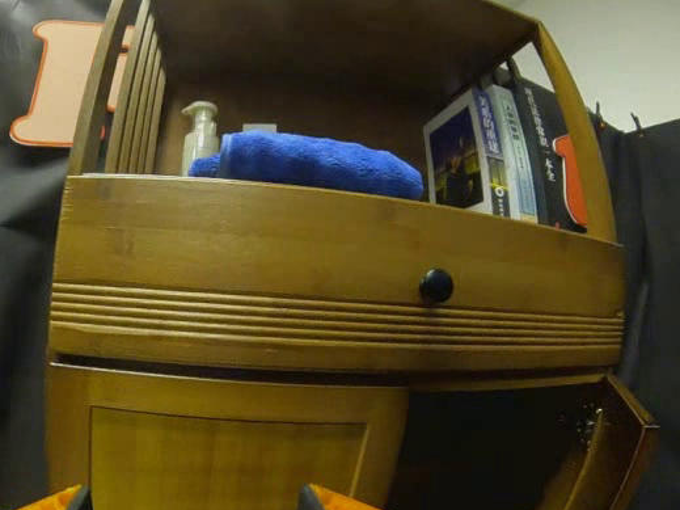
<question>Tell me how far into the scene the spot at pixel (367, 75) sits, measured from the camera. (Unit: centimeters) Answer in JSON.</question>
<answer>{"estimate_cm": 69.4}</answer>
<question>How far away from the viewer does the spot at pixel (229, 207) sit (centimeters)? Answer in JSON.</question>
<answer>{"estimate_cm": 27.4}</answer>
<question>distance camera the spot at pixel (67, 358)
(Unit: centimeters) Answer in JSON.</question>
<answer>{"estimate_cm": 23.4}</answer>
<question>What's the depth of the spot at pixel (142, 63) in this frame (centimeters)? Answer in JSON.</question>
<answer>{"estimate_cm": 46.7}</answer>
